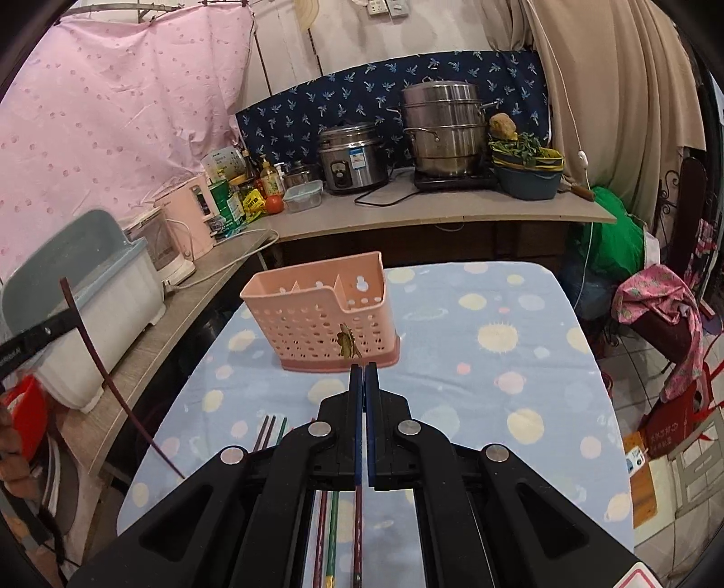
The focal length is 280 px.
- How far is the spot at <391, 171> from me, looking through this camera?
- It's 120.5 cm away.
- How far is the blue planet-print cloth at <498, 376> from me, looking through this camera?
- It's 32.6 cm away.
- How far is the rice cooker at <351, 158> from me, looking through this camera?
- It's 90.7 cm away.
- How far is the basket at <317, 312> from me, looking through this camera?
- It's 33.9 cm away.
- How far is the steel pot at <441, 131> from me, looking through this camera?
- It's 71.7 cm away.
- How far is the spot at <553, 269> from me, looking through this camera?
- It's 82.6 cm away.
